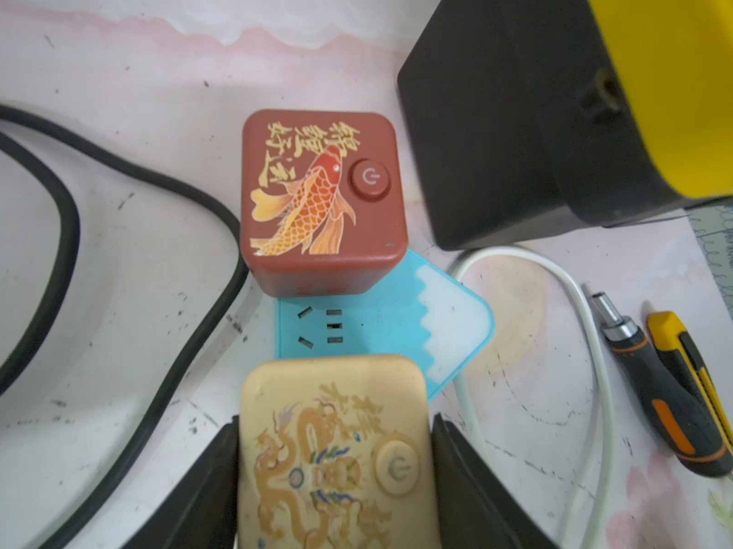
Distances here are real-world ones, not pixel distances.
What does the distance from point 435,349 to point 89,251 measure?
7.11 inches

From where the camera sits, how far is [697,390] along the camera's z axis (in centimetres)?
29.7

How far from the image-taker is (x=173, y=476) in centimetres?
14.1

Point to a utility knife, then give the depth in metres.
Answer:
(694, 389), 0.297 metres

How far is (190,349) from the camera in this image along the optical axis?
0.147 metres

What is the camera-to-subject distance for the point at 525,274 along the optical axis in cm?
26.9

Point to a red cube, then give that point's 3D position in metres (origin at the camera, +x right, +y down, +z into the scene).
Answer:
[321,199], at (-0.015, -0.023, 0.099)

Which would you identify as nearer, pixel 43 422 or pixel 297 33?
pixel 43 422

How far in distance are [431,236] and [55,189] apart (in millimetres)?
218

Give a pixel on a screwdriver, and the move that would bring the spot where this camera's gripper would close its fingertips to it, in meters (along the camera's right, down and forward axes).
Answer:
[659,380], offset (0.242, 0.031, 0.177)

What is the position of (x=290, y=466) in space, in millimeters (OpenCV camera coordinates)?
(-20, 47, 81)

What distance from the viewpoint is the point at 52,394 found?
12.6cm

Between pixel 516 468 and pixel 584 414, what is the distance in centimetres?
8.1

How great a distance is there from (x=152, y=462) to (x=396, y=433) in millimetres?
127

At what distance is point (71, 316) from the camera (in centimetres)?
13.4

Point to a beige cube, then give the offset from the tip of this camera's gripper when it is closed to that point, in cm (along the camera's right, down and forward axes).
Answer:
[332, 452], offset (0.0, -0.4, -1.3)

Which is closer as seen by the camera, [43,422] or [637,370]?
[43,422]

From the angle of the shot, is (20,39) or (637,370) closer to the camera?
(20,39)

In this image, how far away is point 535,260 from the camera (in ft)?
0.869

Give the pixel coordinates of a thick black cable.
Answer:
[69,220]

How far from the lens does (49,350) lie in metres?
0.128

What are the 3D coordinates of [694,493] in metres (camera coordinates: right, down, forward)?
(0.278, 0.175, 0.297)
